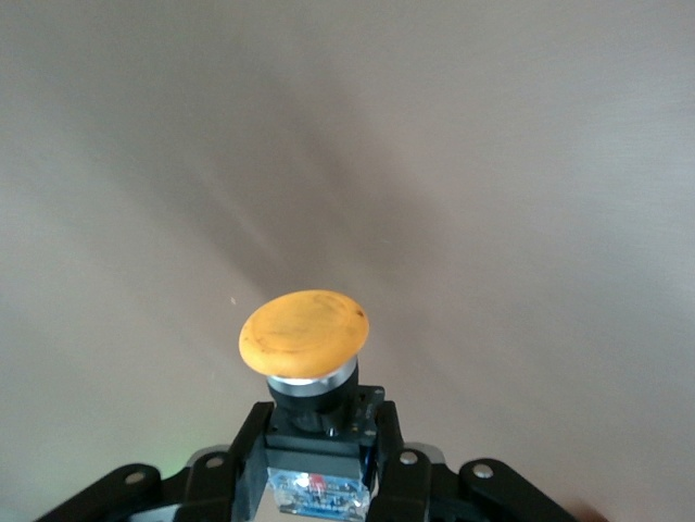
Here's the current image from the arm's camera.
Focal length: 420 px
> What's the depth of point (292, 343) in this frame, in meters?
Approx. 0.124 m
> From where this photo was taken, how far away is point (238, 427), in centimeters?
Approx. 28.9 cm
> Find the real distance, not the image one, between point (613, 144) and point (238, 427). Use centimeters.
Approx. 27.0 cm
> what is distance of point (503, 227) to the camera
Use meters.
Approx. 0.180 m
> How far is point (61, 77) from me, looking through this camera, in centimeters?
Approx. 19.7 cm
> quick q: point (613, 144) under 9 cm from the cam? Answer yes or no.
No
